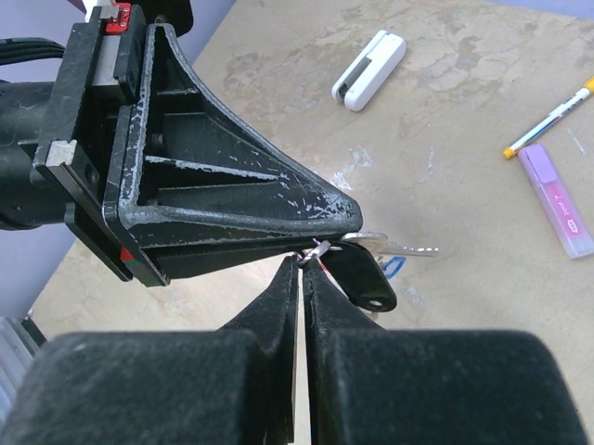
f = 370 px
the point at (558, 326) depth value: 12.7 inches
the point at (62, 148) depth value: 3.9 inches
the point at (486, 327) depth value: 13.5 inches
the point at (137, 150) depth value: 4.6 inches
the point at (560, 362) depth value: 12.4 inches
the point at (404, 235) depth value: 15.6 inches
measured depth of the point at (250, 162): 5.5 inches
